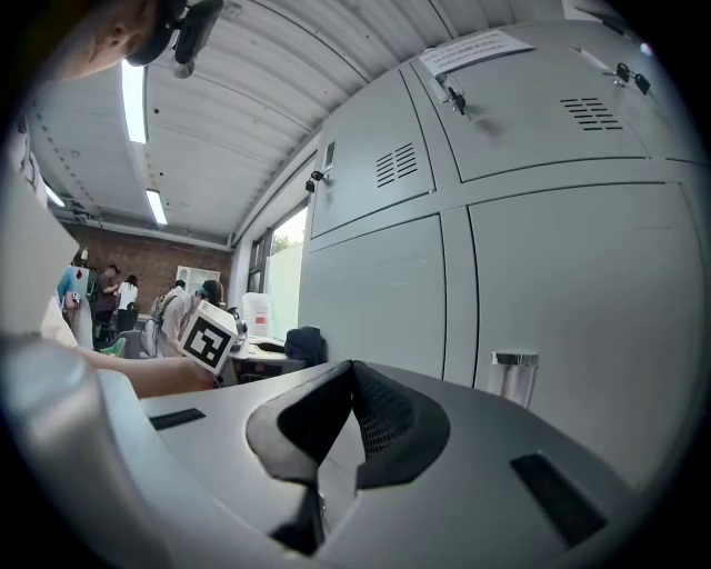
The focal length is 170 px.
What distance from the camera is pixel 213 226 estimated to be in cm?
307.2

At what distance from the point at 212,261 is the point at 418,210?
187.37 inches

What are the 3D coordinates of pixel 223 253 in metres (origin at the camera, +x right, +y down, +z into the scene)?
(-3.266, -0.686, 3.530)

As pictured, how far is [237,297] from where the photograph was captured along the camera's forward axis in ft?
10.25

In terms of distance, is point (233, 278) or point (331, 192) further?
point (233, 278)

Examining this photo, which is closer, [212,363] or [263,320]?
[212,363]

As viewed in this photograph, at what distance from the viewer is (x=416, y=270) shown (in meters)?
0.19

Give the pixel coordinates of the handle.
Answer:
(513, 377)

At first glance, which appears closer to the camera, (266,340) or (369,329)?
(369,329)

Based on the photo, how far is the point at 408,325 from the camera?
185 millimetres

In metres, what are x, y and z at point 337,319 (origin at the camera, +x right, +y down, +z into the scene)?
(-0.029, 0.061, 0.266)

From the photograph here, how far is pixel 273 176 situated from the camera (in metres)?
1.88

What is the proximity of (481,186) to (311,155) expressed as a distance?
183.5cm

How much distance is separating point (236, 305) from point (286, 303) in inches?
73.62

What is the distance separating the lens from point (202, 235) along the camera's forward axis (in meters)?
3.09

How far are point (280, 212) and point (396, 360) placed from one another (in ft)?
9.01

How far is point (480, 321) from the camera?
0.14m

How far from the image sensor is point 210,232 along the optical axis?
3232 mm
